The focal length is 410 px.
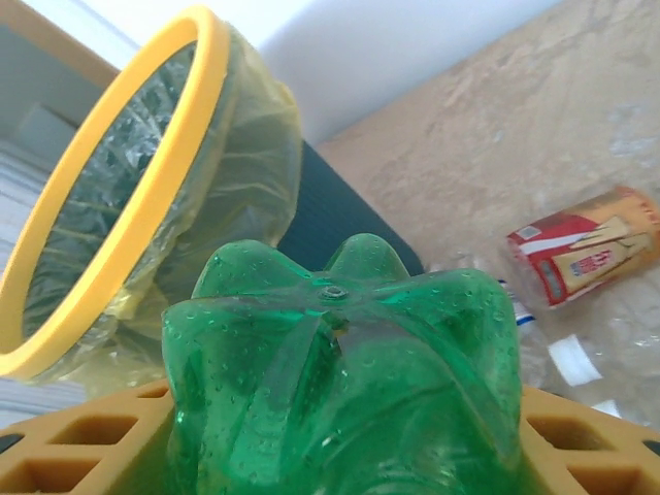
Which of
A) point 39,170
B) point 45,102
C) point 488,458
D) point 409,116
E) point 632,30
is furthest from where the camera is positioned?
point 45,102

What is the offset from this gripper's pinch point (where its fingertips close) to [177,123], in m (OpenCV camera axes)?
(-0.073, -0.093, 0.102)

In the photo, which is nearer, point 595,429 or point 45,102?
point 595,429

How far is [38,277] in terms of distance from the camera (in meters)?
0.345

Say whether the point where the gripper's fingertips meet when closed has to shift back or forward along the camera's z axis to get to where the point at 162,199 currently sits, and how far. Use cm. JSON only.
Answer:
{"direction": "forward", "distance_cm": 9.5}

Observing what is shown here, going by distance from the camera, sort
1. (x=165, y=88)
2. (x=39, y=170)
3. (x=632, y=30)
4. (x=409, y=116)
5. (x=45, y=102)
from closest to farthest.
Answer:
(x=165, y=88) < (x=632, y=30) < (x=409, y=116) < (x=39, y=170) < (x=45, y=102)

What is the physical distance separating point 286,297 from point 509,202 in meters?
0.379

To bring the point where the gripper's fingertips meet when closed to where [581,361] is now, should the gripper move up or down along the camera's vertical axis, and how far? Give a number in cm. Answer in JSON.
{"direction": "down", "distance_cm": 4.3}

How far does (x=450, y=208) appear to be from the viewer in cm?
44.7

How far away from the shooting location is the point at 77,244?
1.240 feet

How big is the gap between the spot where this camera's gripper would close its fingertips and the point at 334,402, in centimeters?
3.7

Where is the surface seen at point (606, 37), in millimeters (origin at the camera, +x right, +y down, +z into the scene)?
(282, -209, 407)

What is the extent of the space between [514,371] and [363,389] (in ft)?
0.093

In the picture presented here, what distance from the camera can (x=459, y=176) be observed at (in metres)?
0.457

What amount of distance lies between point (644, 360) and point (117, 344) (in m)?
0.316

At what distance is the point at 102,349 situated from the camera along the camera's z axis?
20.8cm

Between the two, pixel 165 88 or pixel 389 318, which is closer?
pixel 389 318

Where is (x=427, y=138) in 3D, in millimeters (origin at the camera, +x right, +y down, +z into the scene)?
(128, -136, 518)

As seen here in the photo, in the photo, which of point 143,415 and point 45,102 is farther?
point 45,102

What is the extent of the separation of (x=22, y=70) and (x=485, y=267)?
820 millimetres

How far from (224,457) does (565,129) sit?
44.1cm

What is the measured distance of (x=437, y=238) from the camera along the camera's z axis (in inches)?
17.32

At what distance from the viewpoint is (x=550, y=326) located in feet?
1.036

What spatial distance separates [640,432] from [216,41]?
9.67 inches

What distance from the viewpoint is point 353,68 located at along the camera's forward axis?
57.9 cm

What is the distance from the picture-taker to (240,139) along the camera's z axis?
227 millimetres

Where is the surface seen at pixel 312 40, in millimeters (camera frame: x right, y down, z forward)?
(-20, -277, 549)
